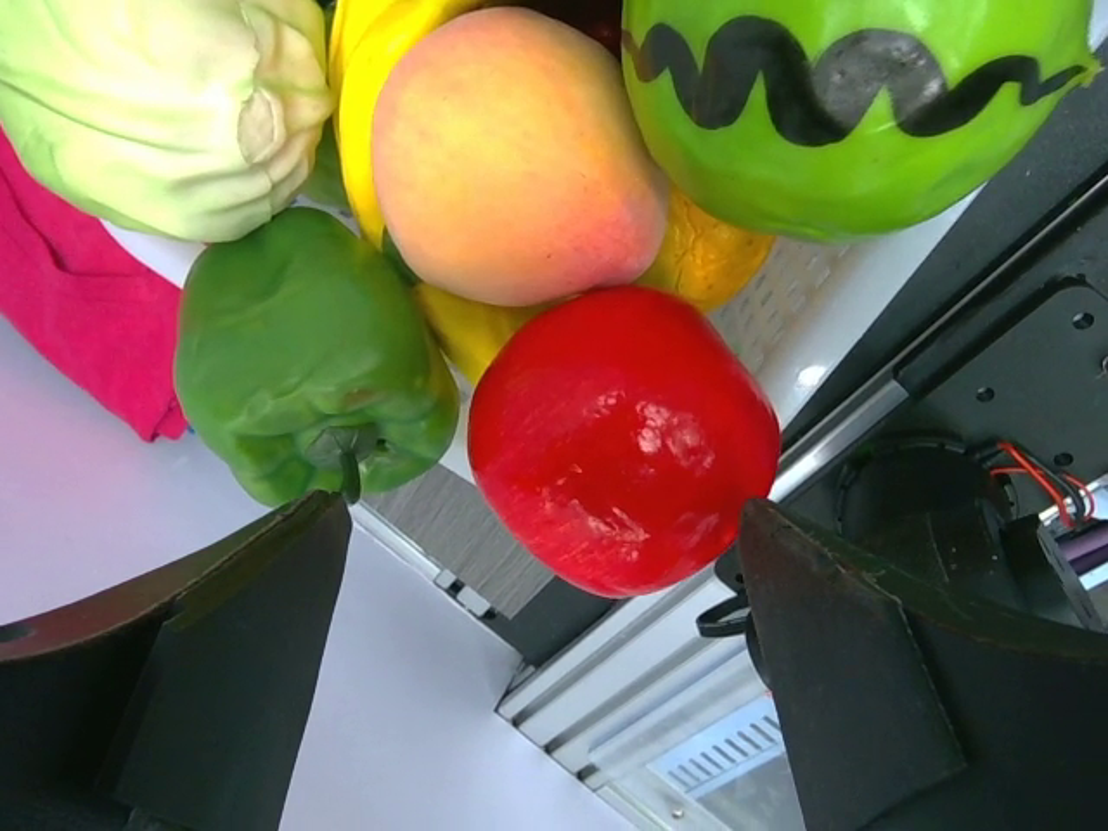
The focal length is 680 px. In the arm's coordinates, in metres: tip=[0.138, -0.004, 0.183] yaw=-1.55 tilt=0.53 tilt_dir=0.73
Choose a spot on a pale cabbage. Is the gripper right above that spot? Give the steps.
Pale cabbage: at (165, 104)
Going straight down, the gripper lands at: (547, 492)
Gap right in the picture ≈ -0.101 m
Gap up in the picture ≈ 0.077 m
Picture right, in the arm's axes = (cos(yaw), sin(yaw)) = (cos(-1.55), sin(-1.55)) = (0.021, -1.000)
Picture up, in the arm's axes = (-sin(yaw), cos(yaw)) = (1.000, 0.021)
Move = gap right × picture right + gap up × picture up = -0.101 × (0.021, -1.000) + 0.077 × (1.000, 0.021) = (0.075, 0.103) m
Goal = tip + move = (0.138, -0.004) + (0.075, 0.103) = (0.213, 0.099) m
Length of the move = √(0.075² + 0.103²) = 0.127 m
Lined up (within 0.02 m)? 0.127 ≥ 0.02, so no
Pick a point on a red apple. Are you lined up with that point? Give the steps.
Red apple: at (624, 442)
Going straight down, the gripper lands at: (547, 492)
Gap right in the picture ≈ 0.015 m
Gap up in the picture ≈ 0.011 m
Picture right, in the arm's axes = (cos(yaw), sin(yaw)) = (cos(-1.55), sin(-1.55)) = (0.021, -1.000)
Picture up, in the arm's axes = (-sin(yaw), cos(yaw)) = (1.000, 0.021)
Move = gap right × picture right + gap up × picture up = 0.015 × (0.021, -1.000) + 0.011 × (1.000, 0.021) = (0.011, -0.015) m
Goal = tip + move = (0.138, -0.004) + (0.011, -0.015) = (0.149, -0.019) m
Length of the move = √(0.011² + (-0.015)²) = 0.019 m
Lined up (within 0.02 m)? 0.019 < 0.02, so yes
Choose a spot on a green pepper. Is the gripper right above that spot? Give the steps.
Green pepper: at (303, 355)
Going straight down, the gripper lands at: (547, 492)
Gap right in the picture ≈ -0.067 m
Gap up in the picture ≈ 0.020 m
Picture right, in the arm's axes = (cos(yaw), sin(yaw)) = (cos(-1.55), sin(-1.55)) = (0.021, -1.000)
Picture up, in the arm's axes = (-sin(yaw), cos(yaw)) = (1.000, 0.021)
Move = gap right × picture right + gap up × picture up = -0.067 × (0.021, -1.000) + 0.020 × (1.000, 0.021) = (0.019, 0.067) m
Goal = tip + move = (0.138, -0.004) + (0.019, 0.067) = (0.157, 0.063) m
Length of the move = √(0.019² + 0.067²) = 0.070 m
Lined up (within 0.02 m)? 0.070 ≥ 0.02, so no
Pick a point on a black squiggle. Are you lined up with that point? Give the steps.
Black squiggle: at (849, 104)
Going straight down, the gripper lands at: (547, 492)
Gap right in the picture ≈ 0.049 m
Gap up in the picture ≈ 0.080 m
Picture right, in the arm's axes = (cos(yaw), sin(yaw)) = (cos(-1.55), sin(-1.55)) = (0.021, -1.000)
Picture up, in the arm's axes = (-sin(yaw), cos(yaw)) = (1.000, 0.021)
Move = gap right × picture right + gap up × picture up = 0.049 × (0.021, -1.000) + 0.080 × (1.000, 0.021) = (0.081, -0.047) m
Goal = tip + move = (0.138, -0.004) + (0.081, -0.047) = (0.219, -0.051) m
Length of the move = √(0.081² + (-0.047)²) = 0.094 m
Lined up (within 0.02 m)? 0.094 ≥ 0.02, so no
